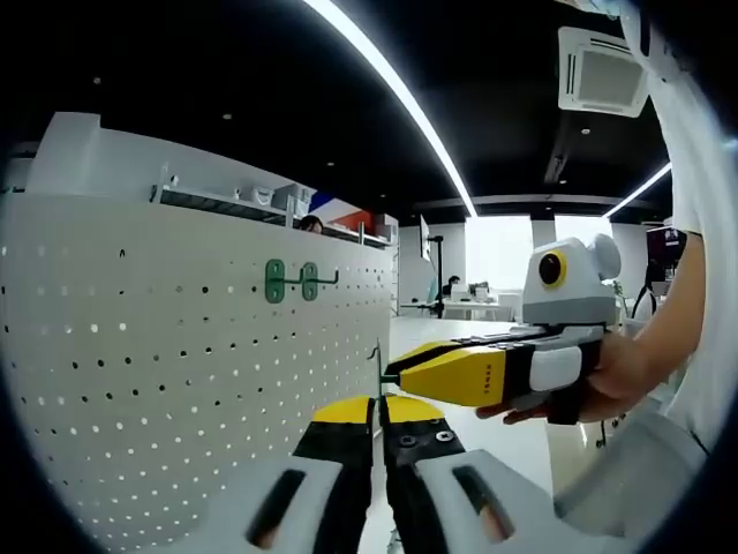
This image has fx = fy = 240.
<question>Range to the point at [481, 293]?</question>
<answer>3642 mm</answer>
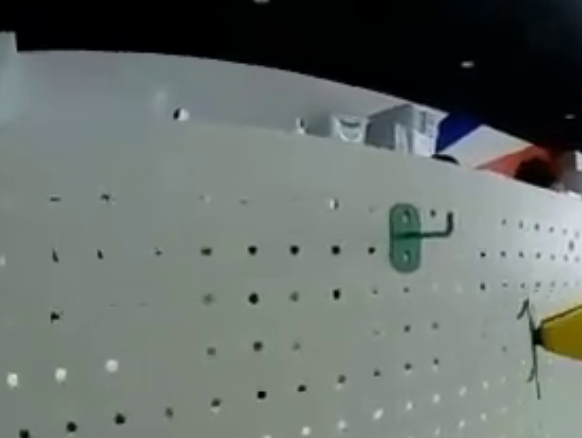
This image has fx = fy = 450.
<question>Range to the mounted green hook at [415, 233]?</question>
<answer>282 mm</answer>
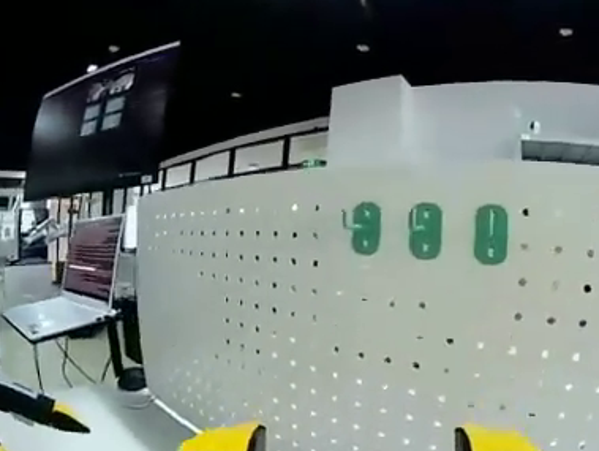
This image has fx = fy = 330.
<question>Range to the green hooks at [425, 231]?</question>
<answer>248 mm</answer>
